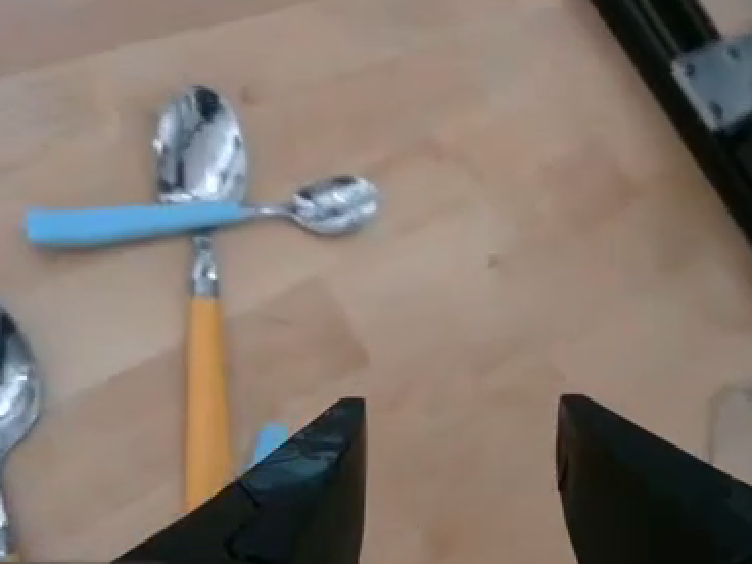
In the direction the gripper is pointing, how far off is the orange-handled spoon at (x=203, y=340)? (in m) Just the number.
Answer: 0.162
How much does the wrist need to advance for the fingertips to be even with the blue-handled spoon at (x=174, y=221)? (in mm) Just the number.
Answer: 187
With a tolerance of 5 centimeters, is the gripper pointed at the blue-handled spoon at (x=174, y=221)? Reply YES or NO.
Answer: NO
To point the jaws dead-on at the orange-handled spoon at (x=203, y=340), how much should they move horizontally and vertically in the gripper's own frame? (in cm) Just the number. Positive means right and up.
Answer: (-9.0, -5.0)
